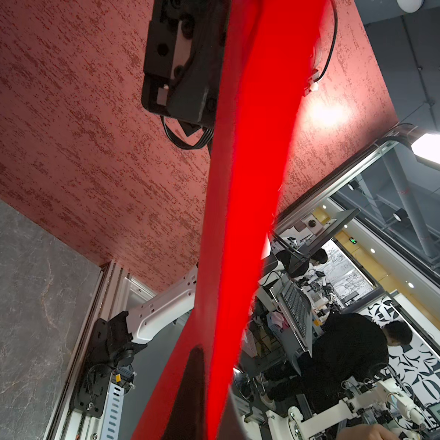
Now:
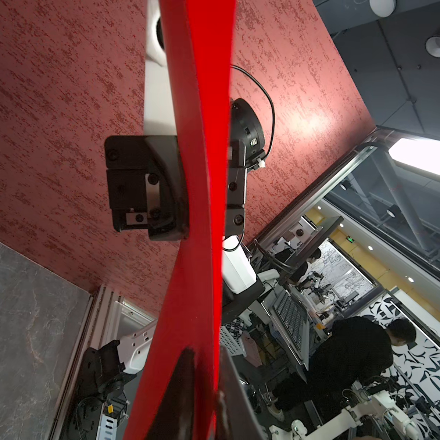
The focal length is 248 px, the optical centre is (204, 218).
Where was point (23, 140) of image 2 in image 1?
[45, 108]
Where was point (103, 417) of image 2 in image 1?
[112, 385]
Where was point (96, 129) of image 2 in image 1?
[118, 102]
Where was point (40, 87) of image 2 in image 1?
[65, 55]
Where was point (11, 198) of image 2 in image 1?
[29, 166]
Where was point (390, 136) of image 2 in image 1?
[413, 132]
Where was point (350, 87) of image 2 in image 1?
[377, 78]
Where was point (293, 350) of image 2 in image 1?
[298, 337]
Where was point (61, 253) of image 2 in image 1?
[75, 226]
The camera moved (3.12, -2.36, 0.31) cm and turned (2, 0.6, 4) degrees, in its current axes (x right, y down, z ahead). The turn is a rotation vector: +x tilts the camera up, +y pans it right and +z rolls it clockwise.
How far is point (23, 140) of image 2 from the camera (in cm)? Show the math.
Match in image 1: (45, 108)
Lens distortion: small, but non-square pixels can throw off triangulation
Depth ≈ 60.4 cm
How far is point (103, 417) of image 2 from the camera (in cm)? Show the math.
Match in image 1: (112, 385)
Lens distortion: small, but non-square pixels can throw off triangulation
Depth ≈ 55.0 cm
